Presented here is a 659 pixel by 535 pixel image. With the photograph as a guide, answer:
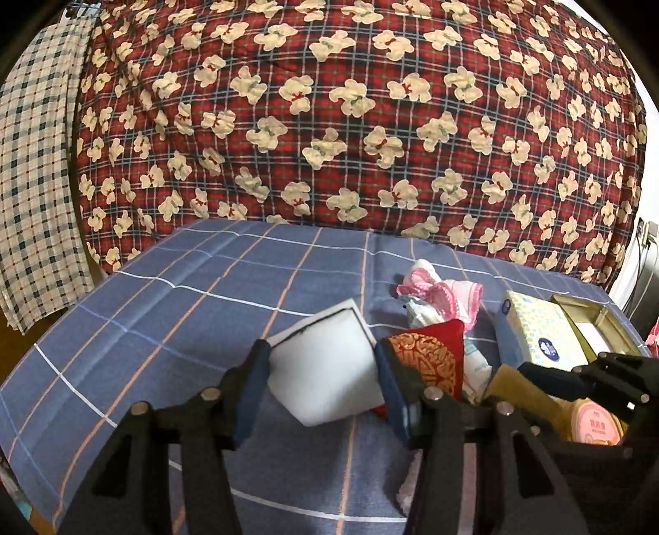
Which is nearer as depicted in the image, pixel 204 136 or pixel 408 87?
pixel 408 87

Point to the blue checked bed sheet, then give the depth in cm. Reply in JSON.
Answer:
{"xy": [165, 313], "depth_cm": 23.3}

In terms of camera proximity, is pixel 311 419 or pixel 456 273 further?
pixel 456 273

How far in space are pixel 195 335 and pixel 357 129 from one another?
1.269 ft

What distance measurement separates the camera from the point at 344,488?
0.114 metres

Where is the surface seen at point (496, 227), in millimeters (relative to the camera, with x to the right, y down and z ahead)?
(372, -115, 436)

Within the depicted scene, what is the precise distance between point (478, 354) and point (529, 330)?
0.070 meters

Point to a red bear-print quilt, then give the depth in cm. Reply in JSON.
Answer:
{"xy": [350, 124], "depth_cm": 36.1}

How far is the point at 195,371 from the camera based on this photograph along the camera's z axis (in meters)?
0.179

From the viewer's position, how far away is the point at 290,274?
12.85 inches

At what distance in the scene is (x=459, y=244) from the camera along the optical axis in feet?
1.557

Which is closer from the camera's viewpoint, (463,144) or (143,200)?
(463,144)

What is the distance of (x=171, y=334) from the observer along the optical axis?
20.9cm

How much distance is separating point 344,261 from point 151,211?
0.511 meters

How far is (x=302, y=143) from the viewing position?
394 mm

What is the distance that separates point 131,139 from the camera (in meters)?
0.423

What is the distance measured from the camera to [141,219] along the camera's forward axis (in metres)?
0.528

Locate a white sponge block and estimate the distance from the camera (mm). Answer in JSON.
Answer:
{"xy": [330, 383], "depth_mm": 111}

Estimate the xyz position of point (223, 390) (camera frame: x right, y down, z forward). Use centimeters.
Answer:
(-3.5, 3.8, 7.8)

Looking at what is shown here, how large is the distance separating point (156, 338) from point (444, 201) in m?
0.492
